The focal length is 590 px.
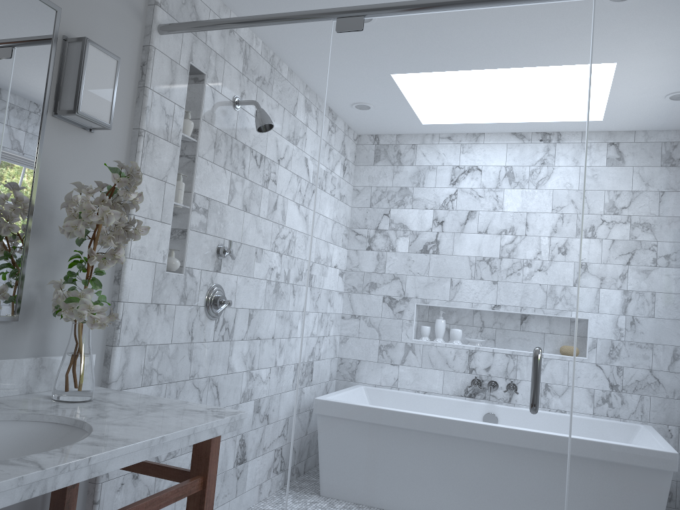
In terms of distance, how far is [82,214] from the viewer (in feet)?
5.45

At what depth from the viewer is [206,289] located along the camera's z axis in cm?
513

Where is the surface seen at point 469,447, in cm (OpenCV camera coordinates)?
(100, 150, 458)

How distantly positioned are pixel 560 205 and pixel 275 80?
3.35 m

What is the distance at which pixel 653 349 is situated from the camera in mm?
5410

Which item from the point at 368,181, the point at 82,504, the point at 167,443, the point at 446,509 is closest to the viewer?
the point at 167,443

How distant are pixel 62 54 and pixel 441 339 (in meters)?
4.62

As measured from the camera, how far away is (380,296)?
20.3 ft

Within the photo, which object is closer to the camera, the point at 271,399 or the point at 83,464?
the point at 83,464

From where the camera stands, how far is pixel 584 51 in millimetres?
5808

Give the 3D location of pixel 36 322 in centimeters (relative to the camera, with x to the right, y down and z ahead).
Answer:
(-95, 21, 185)

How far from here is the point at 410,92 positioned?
6.67m

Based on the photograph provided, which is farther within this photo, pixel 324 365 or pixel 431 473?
pixel 324 365

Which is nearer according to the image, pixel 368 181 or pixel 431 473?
pixel 431 473

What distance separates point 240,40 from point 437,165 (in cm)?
258

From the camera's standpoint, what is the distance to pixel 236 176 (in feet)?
19.0

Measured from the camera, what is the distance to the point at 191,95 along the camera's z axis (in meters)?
6.08

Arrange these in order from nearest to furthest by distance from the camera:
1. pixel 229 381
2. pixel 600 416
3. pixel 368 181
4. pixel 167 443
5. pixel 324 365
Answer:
pixel 167 443, pixel 229 381, pixel 600 416, pixel 324 365, pixel 368 181

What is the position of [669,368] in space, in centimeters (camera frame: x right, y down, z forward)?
(298, 103, 532)

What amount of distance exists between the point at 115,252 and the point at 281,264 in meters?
3.90

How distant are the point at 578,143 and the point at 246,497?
4936mm

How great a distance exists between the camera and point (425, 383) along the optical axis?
221 inches

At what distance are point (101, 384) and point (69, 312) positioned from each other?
0.51 meters
